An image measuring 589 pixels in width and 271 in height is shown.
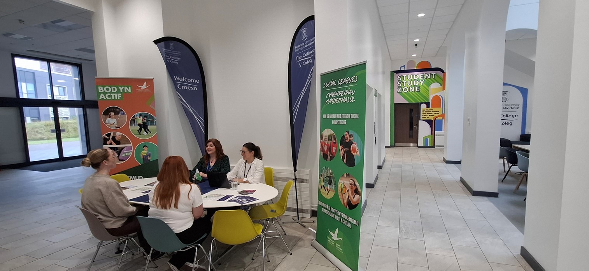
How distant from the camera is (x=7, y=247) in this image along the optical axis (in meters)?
3.88

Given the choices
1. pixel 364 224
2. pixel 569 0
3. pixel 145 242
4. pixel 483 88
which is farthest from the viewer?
pixel 483 88

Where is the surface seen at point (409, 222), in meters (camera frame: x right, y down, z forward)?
(1.74, 1.32, 4.12)

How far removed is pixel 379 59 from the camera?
7064 millimetres

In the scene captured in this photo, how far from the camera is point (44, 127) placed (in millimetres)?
10812

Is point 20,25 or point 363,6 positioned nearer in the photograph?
point 363,6

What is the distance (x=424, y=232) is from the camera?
375 centimetres

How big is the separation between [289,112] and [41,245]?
3.86 meters

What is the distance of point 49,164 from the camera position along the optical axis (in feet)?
35.1

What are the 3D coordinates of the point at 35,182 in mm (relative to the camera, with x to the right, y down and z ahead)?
(-6829, 1247, 7665)

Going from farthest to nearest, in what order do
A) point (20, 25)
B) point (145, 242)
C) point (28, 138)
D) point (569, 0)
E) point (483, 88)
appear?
point (28, 138) > point (20, 25) > point (483, 88) > point (145, 242) > point (569, 0)

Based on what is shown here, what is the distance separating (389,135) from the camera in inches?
523

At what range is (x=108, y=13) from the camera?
217 inches

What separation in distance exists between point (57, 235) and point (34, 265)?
0.92 m

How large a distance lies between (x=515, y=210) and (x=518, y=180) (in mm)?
2325

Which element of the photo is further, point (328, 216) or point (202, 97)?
point (202, 97)

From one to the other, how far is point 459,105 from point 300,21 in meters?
6.66

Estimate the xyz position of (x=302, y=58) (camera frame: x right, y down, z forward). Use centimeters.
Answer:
(12, -116, 420)

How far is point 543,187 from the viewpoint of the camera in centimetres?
260

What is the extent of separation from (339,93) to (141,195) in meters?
2.61

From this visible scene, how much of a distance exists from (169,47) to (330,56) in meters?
2.93

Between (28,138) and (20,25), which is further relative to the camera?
(28,138)

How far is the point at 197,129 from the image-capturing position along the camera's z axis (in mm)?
5133
